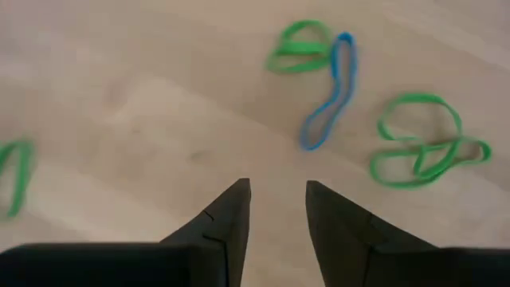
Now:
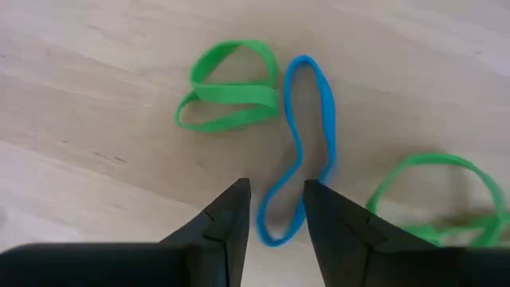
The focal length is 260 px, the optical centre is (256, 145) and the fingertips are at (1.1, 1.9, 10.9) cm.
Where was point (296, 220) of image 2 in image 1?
[325, 134]
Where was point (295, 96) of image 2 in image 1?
[337, 57]
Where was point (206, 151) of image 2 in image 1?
[282, 86]
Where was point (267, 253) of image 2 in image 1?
[303, 157]
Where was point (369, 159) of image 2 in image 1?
[377, 96]
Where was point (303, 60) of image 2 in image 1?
[344, 35]
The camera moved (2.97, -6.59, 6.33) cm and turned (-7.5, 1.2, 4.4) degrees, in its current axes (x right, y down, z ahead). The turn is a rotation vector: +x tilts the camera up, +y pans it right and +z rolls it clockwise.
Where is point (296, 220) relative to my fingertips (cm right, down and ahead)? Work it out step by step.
Match in image 1: (325, 134)
Lens distortion: small
With the camera's turn undone = (325, 134) rotated by (7.5, -1.2, -4.4) degrees = (318, 95)
Disparity in y = 95 − 220 = -125 px
Pixels from centre = 95 − 145 = -50 px
Depth = (focal length × move down − pixels from centre × move ahead) ÷ disparity = (260 × (-6.59) − (-50) × 6.33) ÷ (-125) = (-1713.4 − (-316.5)) ÷ (-125) = -1396.9 ÷ (-125) = 11.2 cm
Right of the camera = (x − centre x) × depth ÷ focal length = (296 − 256) × 11.2 ÷ 260 = 1.7 cm
Down from the camera = (y − centre y) × depth ÷ focal length = (220 − 145) × 11.2 ÷ 260 = 3.2 cm
Offset = (right, down, depth) − fingertips = (1.7, 3.2, 11.2) − (1.1, 1.9, 10.9) = (0.6, 1.3, 0.3) cm
Between the fingers? maybe
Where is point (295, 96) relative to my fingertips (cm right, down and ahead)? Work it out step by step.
Match in image 1: (337, 57)
Lens distortion: small
With the camera's turn undone = (337, 57) rotated by (7.5, -1.2, -4.4) degrees = (327, 12)
Disparity in y = 12 − 96 = -84 px
Pixels from centre = 12 − 145 = -133 px
Depth = (focal length × move down − pixels from centre × move ahead) ÷ disparity = (260 × (-6.59) − (-133) × 6.33) ÷ (-84) = (-1713.4 − (-841.89)) ÷ (-84) = -871.51 ÷ (-84) = 10.4 cm
Right of the camera = (x − centre x) × depth ÷ focal length = (295 − 256) × 10.4 ÷ 260 = 1.6 cm
Down from the camera = (y − centre y) × depth ÷ focal length = (96 − 145) × 10.4 ÷ 260 = -2.0 cm
Offset = (right, down, depth) − fingertips = (1.6, -2.0, 10.4) − (1.1, 1.9, 10.9) = (0.5, -3.9, -0.5) cm
Between the fingers? no
